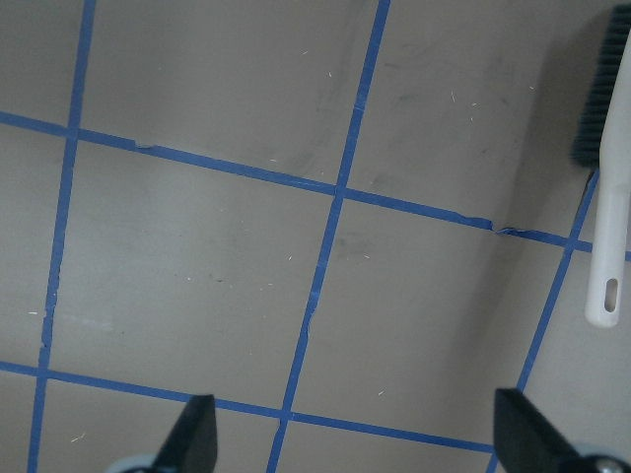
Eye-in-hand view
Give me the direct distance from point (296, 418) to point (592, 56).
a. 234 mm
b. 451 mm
b.
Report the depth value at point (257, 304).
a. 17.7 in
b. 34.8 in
a.
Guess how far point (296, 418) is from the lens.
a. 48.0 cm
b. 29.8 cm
a.
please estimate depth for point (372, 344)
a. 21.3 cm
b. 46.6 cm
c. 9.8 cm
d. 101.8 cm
b.
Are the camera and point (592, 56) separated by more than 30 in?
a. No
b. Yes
a.
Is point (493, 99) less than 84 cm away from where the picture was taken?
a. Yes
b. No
a.
